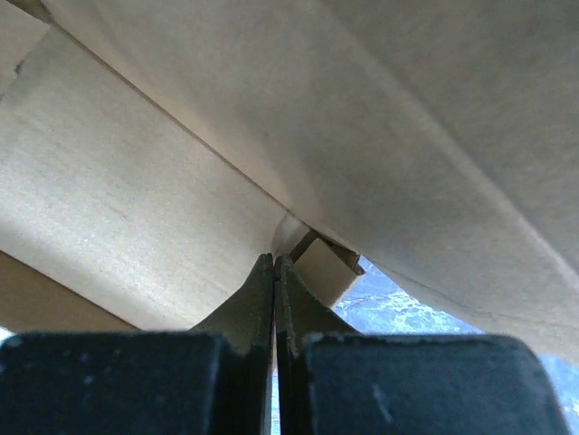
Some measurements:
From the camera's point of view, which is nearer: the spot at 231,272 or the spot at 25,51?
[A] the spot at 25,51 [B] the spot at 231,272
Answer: [A] the spot at 25,51
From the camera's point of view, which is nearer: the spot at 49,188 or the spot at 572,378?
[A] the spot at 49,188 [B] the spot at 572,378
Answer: [A] the spot at 49,188
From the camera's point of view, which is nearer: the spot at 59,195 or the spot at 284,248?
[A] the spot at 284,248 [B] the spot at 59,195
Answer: [B] the spot at 59,195
